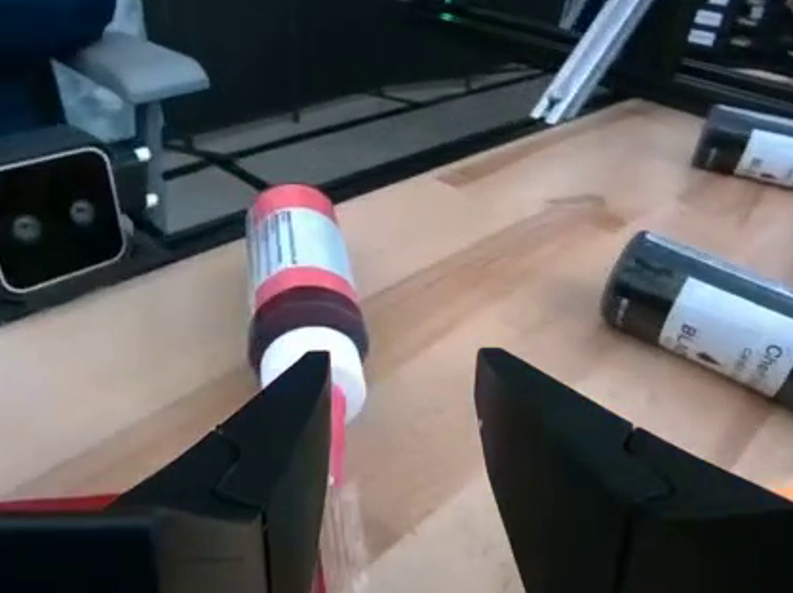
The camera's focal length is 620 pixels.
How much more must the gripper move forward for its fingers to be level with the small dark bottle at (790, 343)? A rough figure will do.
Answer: 7 cm.
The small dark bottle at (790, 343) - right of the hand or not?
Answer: Yep.
